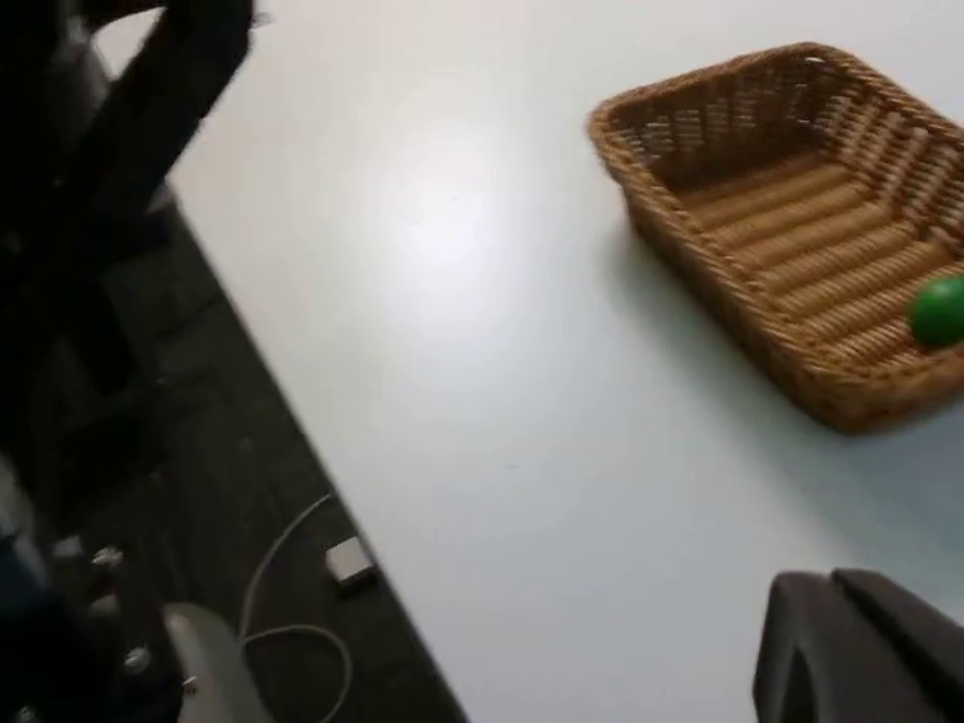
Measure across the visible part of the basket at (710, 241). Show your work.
Real size ≈ 18.5 cm
Opposite edges: (711, 311), (934, 110)
Size in pixels = √((934 − 711)² + (311 − 110)²) = 300 px
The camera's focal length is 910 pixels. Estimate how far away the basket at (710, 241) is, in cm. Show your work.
Depth = focal length × real size ÷ size in pixels = 910 × 18.5 ÷ 300 = 56.1 cm
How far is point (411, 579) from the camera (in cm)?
43.7
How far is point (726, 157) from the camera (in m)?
0.644
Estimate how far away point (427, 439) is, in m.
0.495
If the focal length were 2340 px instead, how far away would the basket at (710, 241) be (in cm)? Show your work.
Depth = focal length × real size ÷ size in pixels = 2340 × 18.5 ÷ 300 = 144.3 cm
